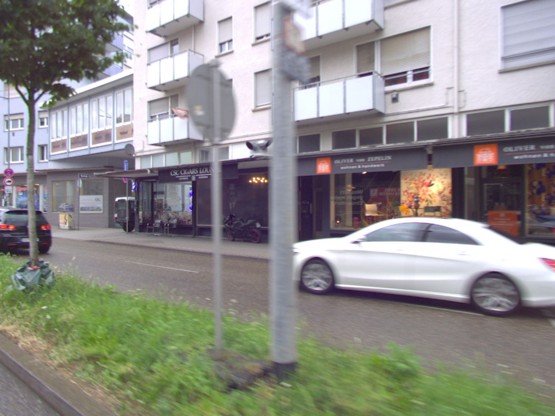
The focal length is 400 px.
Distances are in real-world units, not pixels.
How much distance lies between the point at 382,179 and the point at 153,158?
473 inches

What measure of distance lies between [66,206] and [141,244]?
50.1ft

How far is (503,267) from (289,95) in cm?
461

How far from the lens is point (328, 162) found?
12424 mm

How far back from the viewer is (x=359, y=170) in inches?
465

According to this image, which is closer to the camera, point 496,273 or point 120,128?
point 496,273

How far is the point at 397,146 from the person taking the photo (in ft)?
36.0

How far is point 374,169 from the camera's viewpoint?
455 inches

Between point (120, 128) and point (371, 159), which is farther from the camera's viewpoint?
point (120, 128)

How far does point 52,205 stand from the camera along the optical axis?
28914 millimetres

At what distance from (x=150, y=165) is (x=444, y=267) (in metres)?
17.8

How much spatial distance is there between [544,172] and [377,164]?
6.09m

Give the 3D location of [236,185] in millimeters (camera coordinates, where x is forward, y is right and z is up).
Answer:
(17431, -1814, 980)

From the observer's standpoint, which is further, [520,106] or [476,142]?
[520,106]

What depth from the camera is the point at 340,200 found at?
17308mm

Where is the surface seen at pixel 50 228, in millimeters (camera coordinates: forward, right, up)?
(11531, -6856, -606)

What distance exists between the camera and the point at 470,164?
1020 centimetres

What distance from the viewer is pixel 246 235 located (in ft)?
53.5

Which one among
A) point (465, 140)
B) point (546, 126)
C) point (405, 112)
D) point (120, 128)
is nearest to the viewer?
point (465, 140)

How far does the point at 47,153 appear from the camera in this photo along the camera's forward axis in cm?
2893

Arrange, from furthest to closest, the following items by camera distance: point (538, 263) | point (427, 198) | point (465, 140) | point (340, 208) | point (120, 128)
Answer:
point (120, 128) → point (340, 208) → point (427, 198) → point (465, 140) → point (538, 263)

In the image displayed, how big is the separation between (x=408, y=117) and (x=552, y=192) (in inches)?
204

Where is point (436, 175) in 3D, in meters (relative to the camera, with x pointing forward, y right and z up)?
(14.58, 5.67, 1.14)
